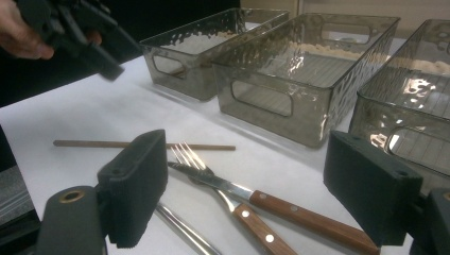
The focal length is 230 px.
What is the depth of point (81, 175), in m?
0.27
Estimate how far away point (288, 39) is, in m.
0.43
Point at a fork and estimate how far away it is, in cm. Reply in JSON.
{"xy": [271, 241], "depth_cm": 16.9}
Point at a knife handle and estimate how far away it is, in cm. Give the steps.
Pixel: (350, 236)
Opposite edges: (312, 231), (318, 215)
Size in pixels = sqrt((318 - 312)**2 + (231 - 215)**2) = 17 px
Real size ~ 1.3 cm
Distance from the camera = focal length * real size / size in pixels = 230 * 1.3 / 17 = 17.6 cm
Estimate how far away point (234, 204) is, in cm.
20.9
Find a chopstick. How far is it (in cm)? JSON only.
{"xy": [58, 142], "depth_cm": 31.9}
